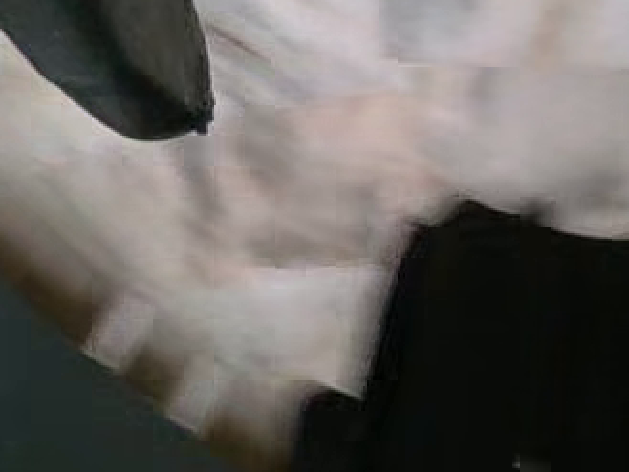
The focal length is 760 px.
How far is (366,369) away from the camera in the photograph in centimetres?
82.4

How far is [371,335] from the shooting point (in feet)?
2.812

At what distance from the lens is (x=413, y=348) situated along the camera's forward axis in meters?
0.824

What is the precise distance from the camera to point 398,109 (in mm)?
1046

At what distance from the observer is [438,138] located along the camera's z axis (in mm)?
1056

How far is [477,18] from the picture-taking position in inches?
36.56

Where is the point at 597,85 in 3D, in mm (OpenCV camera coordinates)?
(362, -192, 932)

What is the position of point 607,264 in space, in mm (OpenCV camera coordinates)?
(341, 34, 862)

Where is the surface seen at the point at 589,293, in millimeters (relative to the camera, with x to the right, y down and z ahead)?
(307, 65, 827)

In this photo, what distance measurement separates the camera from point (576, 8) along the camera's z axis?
882 mm

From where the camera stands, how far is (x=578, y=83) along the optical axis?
0.939 metres

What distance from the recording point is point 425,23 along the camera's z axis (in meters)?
0.954
